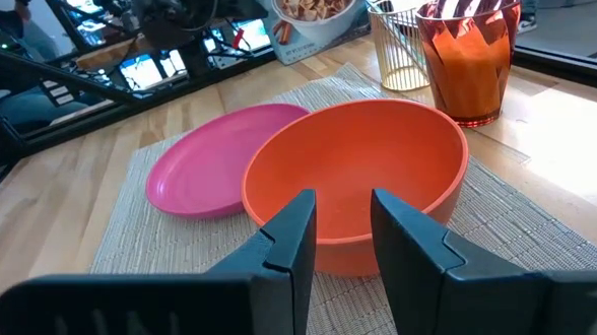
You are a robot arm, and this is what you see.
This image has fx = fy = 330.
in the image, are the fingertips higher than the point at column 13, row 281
yes
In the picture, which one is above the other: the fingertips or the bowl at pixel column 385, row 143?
the bowl at pixel column 385, row 143
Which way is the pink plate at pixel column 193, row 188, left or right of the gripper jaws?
left
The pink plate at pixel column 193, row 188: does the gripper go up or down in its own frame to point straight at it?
down
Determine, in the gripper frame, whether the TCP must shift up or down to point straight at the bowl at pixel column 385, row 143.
down
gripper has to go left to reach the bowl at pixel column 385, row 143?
no
